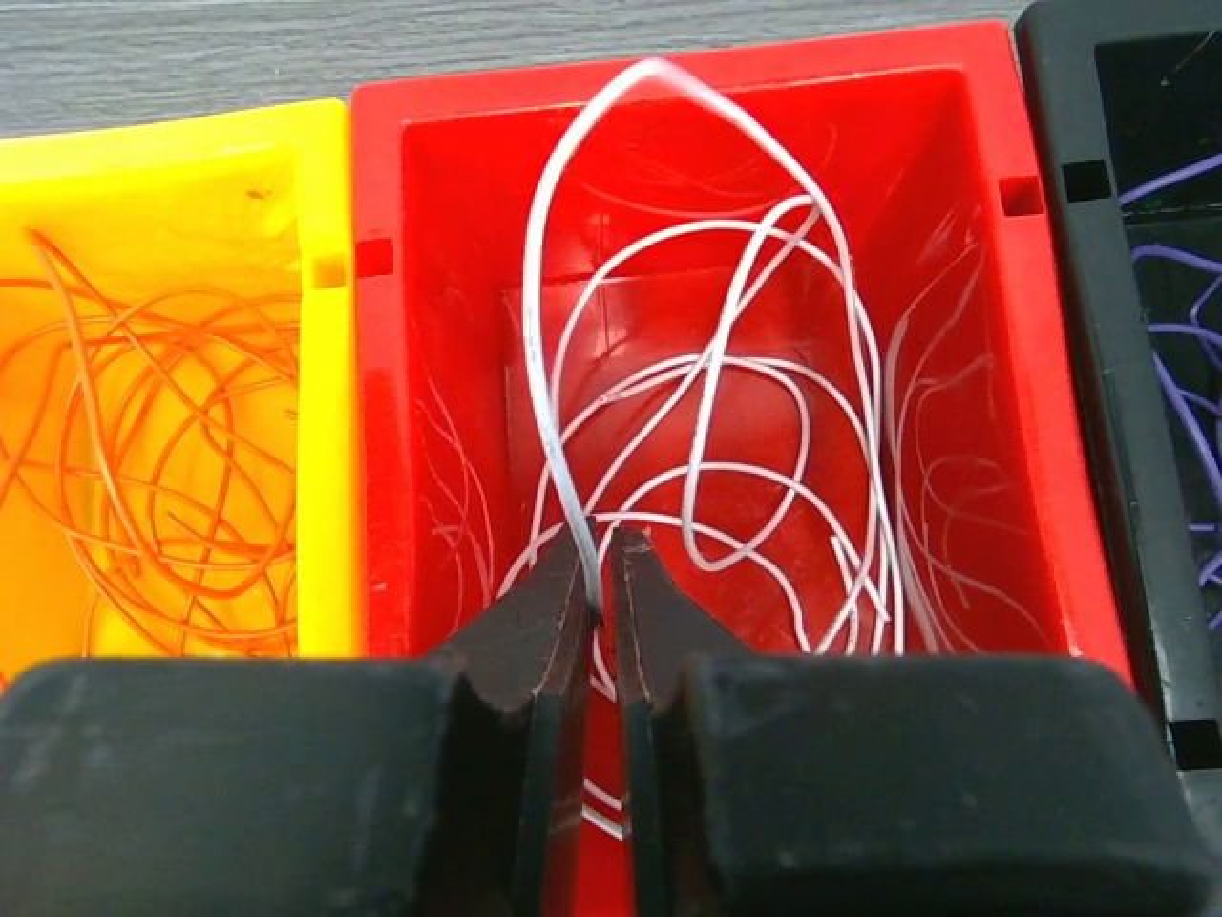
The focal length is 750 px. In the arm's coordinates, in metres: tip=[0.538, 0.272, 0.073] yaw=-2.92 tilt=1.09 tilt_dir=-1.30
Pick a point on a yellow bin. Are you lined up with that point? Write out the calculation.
Yellow bin: pixel (180, 352)
Where the gripper would land if lowered vertically: (620, 564)
Gap right in the picture ≈ -0.120 m
Gap up in the picture ≈ 0.057 m
Picture right, in the arm's axes = (cos(yaw), sin(yaw)) = (cos(-2.92), sin(-2.92)) = (-0.976, -0.220)
Picture up, in the arm's axes = (-sin(yaw), cos(yaw)) = (0.220, -0.976)
Move = gap right * picture right + gap up * picture up = -0.120 * (-0.976, -0.220) + 0.057 * (0.220, -0.976) = (0.130, -0.029) m
Target = tip + move = (0.538, 0.272) + (0.130, -0.029) = (0.668, 0.243) m
Length of the move = sqrt(0.130^2 + (-0.029)^2) = 0.133 m
Lined up (within 0.02 m)? 0.133 >= 0.02, so no
